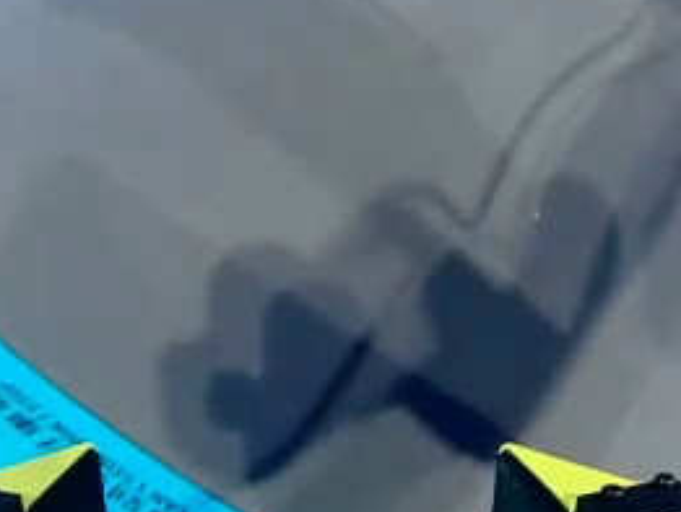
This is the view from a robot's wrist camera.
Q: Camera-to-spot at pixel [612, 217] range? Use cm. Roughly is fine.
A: 39 cm
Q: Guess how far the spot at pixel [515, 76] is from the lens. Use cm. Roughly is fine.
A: 39 cm
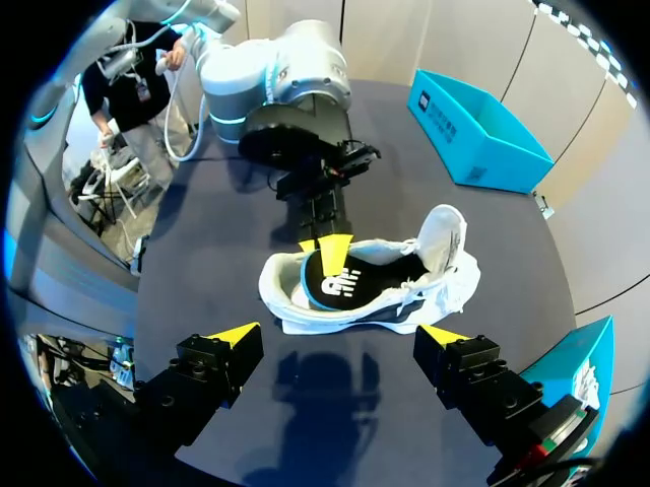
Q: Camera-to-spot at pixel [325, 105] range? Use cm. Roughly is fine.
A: 18 cm
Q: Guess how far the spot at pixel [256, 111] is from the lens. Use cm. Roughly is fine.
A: 14 cm
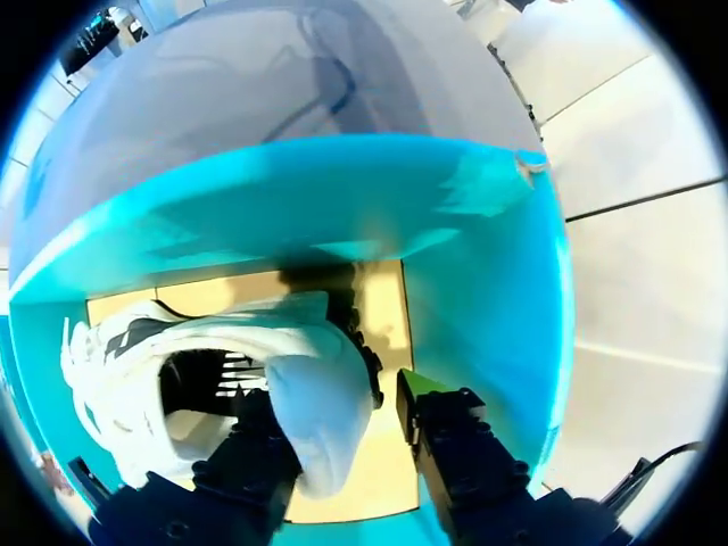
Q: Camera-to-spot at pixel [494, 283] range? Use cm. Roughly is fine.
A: 8 cm
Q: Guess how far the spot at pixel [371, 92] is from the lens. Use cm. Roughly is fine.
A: 19 cm
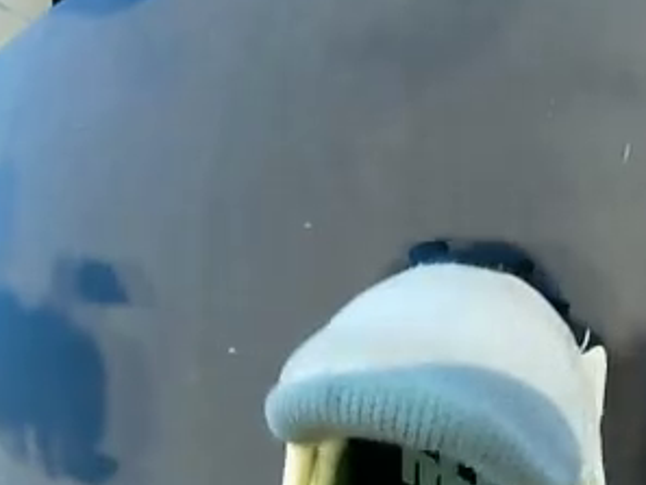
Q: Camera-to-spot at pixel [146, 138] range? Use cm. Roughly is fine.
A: 24 cm
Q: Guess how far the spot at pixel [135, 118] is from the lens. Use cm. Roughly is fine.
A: 25 cm
